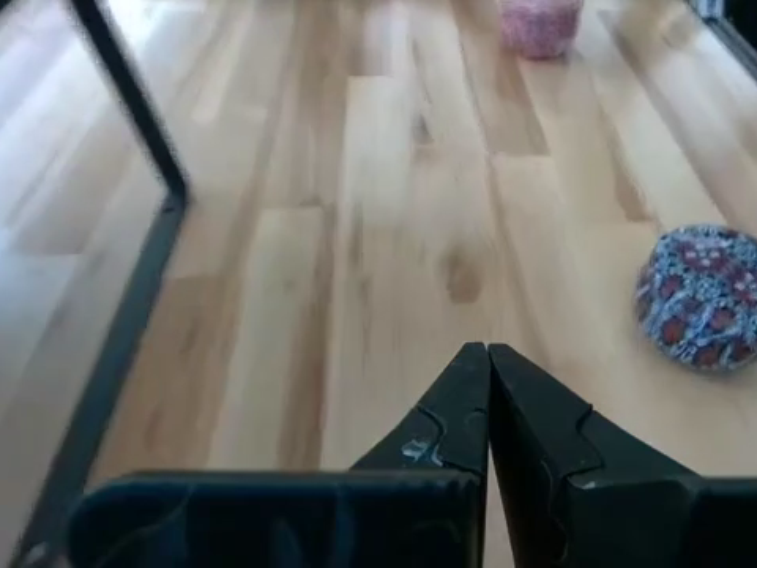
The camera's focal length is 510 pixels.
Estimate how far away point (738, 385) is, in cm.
22.6
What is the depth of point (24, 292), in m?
0.245
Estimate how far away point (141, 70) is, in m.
0.376
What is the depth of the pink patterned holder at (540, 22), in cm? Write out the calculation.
True size ≈ 5.8 cm
Opposite edges: (502, 29), (576, 29)
Apparent size = 576 - 502 = 74 px
Depth = focal length × true size / apparent size = 510 × 5.8 / 74 = 40.0 cm
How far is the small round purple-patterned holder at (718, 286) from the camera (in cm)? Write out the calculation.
True size ≈ 6.5 cm
Opposite edges: (678, 362), (753, 237)
Apparent size = √((753 - 678)² + (362 - 237)²) = 146 px
Depth = focal length × true size / apparent size = 510 × 6.5 / 146 = 22.7 cm
